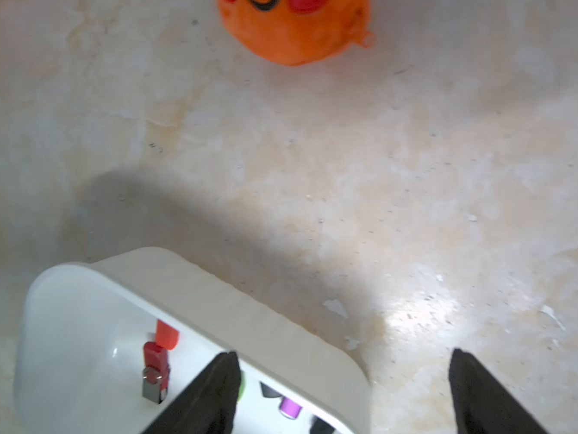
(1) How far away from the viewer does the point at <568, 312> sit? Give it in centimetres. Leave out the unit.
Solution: 16.2
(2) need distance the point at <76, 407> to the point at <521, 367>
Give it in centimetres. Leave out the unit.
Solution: 33.1
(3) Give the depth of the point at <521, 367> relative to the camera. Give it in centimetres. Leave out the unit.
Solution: 18.0
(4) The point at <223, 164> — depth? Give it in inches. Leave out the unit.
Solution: 8.7
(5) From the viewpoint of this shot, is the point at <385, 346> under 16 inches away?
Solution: Yes
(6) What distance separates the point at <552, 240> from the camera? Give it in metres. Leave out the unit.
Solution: 0.156
